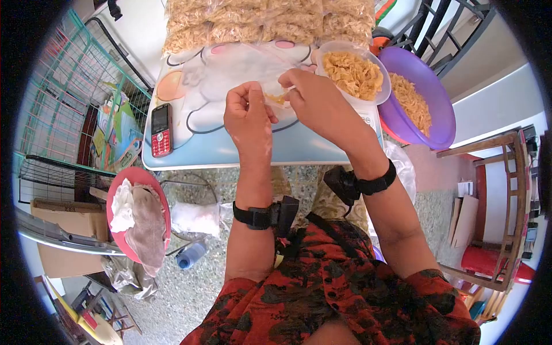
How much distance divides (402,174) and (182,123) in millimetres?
767

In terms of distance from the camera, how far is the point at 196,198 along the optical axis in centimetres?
82.9

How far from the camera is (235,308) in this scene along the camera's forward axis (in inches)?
6.98

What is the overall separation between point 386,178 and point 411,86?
0.565m

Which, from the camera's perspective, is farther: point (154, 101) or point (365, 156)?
point (154, 101)

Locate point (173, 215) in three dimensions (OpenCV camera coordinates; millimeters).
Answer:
(-542, 212, 740)

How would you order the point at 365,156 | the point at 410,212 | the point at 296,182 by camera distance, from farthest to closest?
the point at 296,182
the point at 410,212
the point at 365,156

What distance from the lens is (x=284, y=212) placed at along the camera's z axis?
0.965 ft

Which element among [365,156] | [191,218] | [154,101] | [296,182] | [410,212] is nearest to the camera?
[365,156]

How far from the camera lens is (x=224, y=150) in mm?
340

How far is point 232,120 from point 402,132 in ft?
1.521

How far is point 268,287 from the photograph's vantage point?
221mm

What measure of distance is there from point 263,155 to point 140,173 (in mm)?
461

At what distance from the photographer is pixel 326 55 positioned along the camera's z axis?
0.981 feet

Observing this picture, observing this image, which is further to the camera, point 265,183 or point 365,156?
point 265,183

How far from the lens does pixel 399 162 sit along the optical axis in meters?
0.565

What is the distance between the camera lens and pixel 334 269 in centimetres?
24.6

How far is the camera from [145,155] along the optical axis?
0.328 metres

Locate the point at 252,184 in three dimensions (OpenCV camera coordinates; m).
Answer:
(-0.045, 0.017, 0.255)

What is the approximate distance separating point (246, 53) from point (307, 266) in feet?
1.597

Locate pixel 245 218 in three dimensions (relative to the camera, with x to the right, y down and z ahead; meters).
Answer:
(-0.059, 0.071, 0.264)

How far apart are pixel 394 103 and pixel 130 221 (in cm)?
77.9

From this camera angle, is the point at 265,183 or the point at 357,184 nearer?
the point at 357,184
